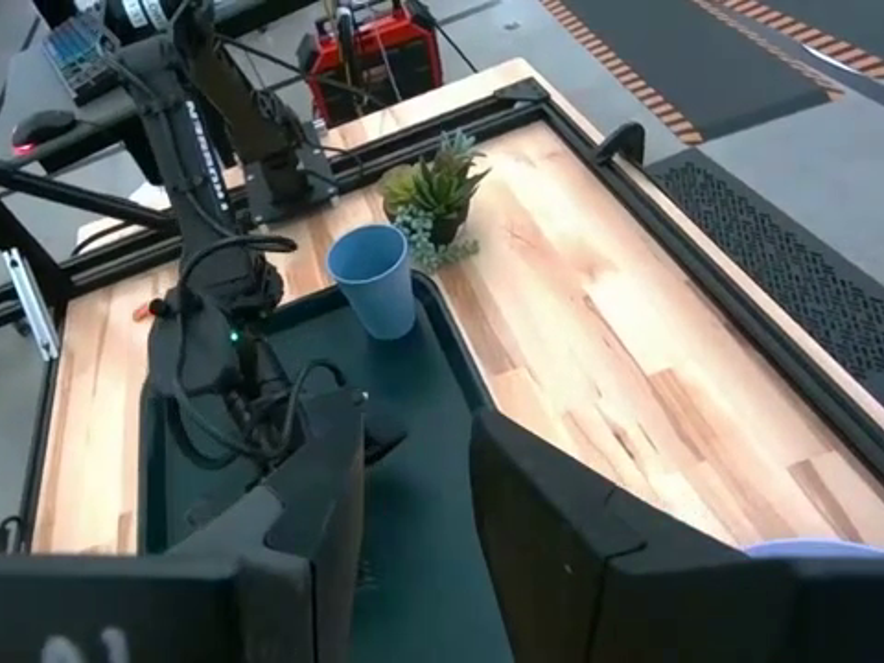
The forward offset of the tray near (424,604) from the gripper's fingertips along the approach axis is 0.27 m.
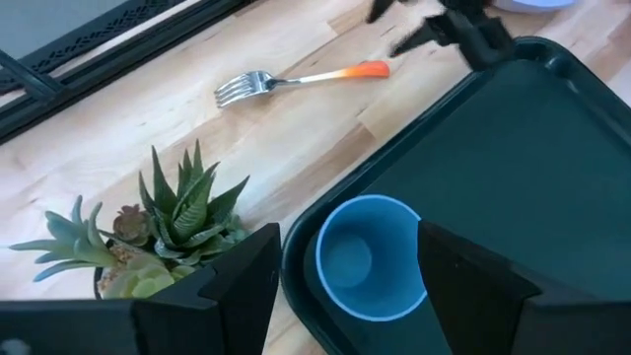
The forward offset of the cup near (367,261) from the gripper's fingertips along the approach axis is 0.17 m.
